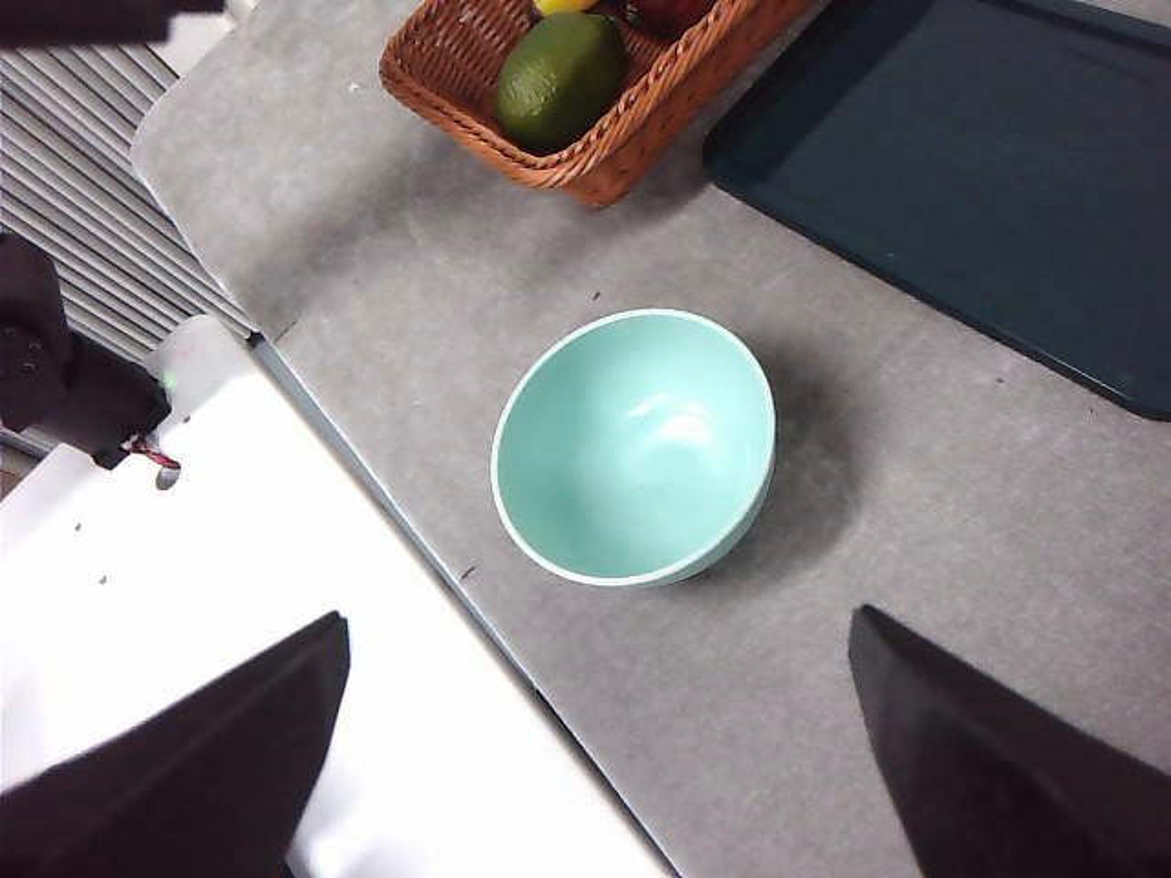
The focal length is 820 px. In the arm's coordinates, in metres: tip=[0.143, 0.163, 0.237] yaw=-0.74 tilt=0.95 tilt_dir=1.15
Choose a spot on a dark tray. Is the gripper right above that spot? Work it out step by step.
Dark tray: pixel (988, 174)
Where the gripper would land: (840, 790)
Gap right in the picture ≈ 0.100 m
Gap up in the picture ≈ 0.249 m
Picture right, in the arm's axes = (cos(yaw), sin(yaw)) = (cos(-0.74), sin(-0.74)) = (0.738, -0.674)
Picture up, in the arm's axes = (-sin(yaw), cos(yaw)) = (0.674, 0.738)
Move = gap right * picture right + gap up * picture up = 0.100 * (0.738, -0.674) + 0.249 * (0.674, 0.738) = (0.242, 0.116) m
Target = tip + move = (0.143, 0.163) + (0.242, 0.116) = (0.385, 0.279) m
Length of the move = sqrt(0.242^2 + 0.116^2) = 0.268 m
Lined up (within 0.02 m)? 0.268 >= 0.02, so no
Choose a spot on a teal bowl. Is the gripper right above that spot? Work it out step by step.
Teal bowl: pixel (632, 449)
Where the gripper would land: (840, 790)
Gap right in the picture ≈ -0.071 m
Gap up in the picture ≈ 0.145 m
Picture right, in the arm's axes = (cos(yaw), sin(yaw)) = (cos(-0.74), sin(-0.74)) = (0.738, -0.674)
Picture up, in the arm's axes = (-sin(yaw), cos(yaw)) = (0.674, 0.738)
Move = gap right * picture right + gap up * picture up = -0.071 * (0.738, -0.674) + 0.145 * (0.674, 0.738) = (0.045, 0.155) m
Target = tip + move = (0.143, 0.163) + (0.045, 0.155) = (0.188, 0.318) m
Length of the move = sqrt(0.045^2 + 0.155^2) = 0.161 m
Lined up (within 0.02 m)? 0.161 >= 0.02, so no
